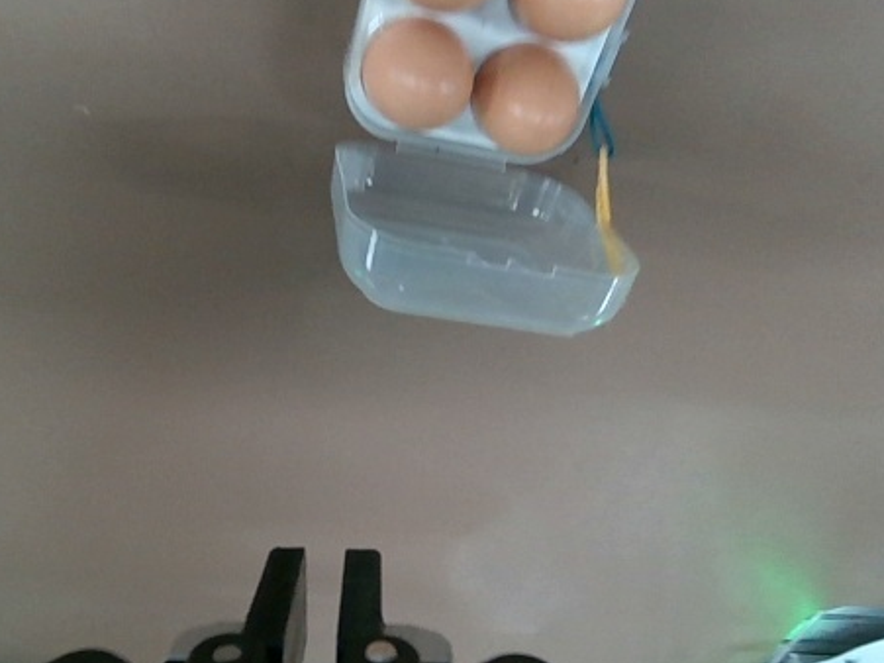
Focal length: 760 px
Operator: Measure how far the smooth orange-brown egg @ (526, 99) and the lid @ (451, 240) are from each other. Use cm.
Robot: About 6.5 cm
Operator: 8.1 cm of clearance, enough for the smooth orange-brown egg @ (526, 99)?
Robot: Yes
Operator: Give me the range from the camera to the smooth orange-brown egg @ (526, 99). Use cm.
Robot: About 28.4 cm
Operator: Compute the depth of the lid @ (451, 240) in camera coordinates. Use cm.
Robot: About 26.5 cm
